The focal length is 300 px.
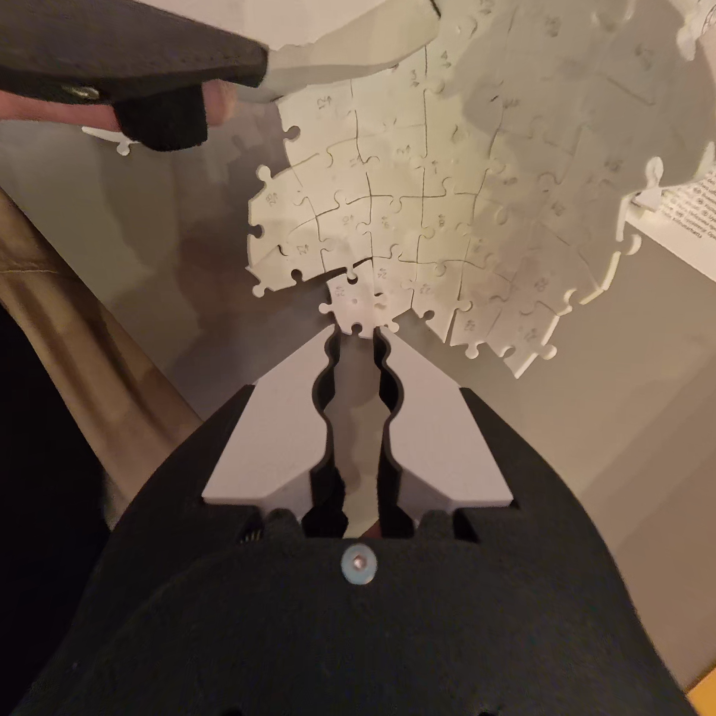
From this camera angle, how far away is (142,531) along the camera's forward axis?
57 millimetres

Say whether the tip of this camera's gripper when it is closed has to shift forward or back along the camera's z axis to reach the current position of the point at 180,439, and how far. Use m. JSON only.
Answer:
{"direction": "forward", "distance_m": 0.026}

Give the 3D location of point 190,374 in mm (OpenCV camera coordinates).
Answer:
(-94, 10, 168)

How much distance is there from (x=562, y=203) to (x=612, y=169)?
0.018 m

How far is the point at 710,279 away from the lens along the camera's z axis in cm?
15.0

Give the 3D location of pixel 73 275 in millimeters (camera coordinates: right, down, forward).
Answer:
(-171, -50, 181)

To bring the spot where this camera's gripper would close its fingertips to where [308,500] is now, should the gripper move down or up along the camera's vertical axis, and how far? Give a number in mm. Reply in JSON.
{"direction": "down", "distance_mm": 49}

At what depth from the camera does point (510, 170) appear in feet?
0.373

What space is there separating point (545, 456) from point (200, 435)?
0.553 feet

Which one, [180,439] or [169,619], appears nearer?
[169,619]

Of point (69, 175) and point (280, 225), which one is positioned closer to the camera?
point (280, 225)

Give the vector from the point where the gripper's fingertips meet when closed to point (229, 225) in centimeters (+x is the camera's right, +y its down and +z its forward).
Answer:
(-6.9, -5.6, 0.8)

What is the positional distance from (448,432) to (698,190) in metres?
0.186

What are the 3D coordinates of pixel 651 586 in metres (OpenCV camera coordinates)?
(0.161, 0.125, 0.164)

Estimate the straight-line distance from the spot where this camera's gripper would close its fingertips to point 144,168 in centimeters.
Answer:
14.3

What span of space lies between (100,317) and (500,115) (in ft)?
0.727

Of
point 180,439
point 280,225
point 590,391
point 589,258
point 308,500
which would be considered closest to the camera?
point 308,500

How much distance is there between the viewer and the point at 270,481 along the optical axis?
2.62 inches

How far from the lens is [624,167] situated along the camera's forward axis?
0.082m

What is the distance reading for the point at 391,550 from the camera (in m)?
0.051

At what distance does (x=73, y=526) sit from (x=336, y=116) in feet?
0.809

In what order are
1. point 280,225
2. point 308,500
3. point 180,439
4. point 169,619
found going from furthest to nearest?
point 180,439 → point 280,225 → point 308,500 → point 169,619

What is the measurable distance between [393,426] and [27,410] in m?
0.199

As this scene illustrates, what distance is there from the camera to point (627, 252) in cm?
9.0

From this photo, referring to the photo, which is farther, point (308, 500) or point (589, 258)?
point (589, 258)

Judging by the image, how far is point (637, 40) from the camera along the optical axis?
0.215ft

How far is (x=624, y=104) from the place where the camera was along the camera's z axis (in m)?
0.075
